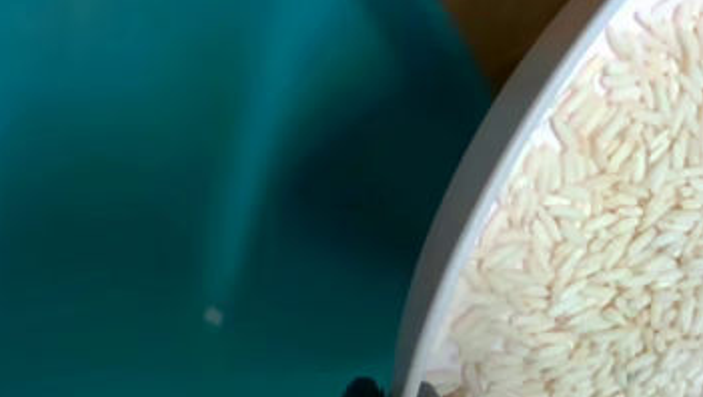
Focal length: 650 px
- Need depth of the point at 691,111 from the camera. Answer in millimetres. Format: JSON
- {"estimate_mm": 105}
- What's the z-distance of the point at 63,165 from the camera in millimetres? Format: JSON
- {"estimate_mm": 168}
- Going by depth from the camera, is the point at 383,79 the nearer one relative to the point at 693,385? Format: JSON
- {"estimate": false}
- What's the camera depth reading for the point at 113,303 in millimetres? Format: JSON
- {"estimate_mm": 177}
- What is the true 3D distance from the point at 347,231 to the point at 113,303 in millimetres? Format: JSON
- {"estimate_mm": 68}
- depth of the point at 347,231
Answer in millimetres. Format: JSON
- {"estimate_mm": 200}
- Compute the norm of the vector from the point at 383,79 to the point at 691,111. Answer in millimetres. Format: JSON
- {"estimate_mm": 106}
